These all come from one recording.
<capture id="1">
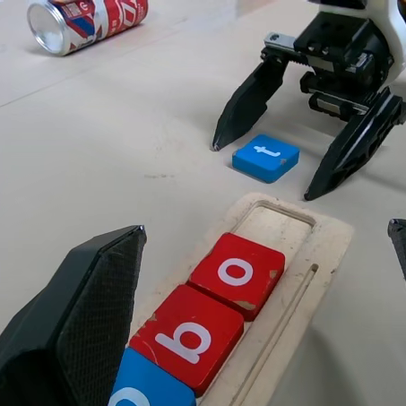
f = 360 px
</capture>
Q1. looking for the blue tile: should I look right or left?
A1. right

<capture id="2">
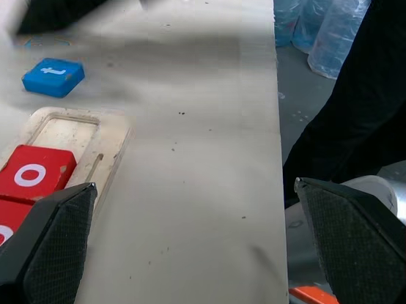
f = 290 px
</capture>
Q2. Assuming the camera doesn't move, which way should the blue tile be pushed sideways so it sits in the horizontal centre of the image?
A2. right

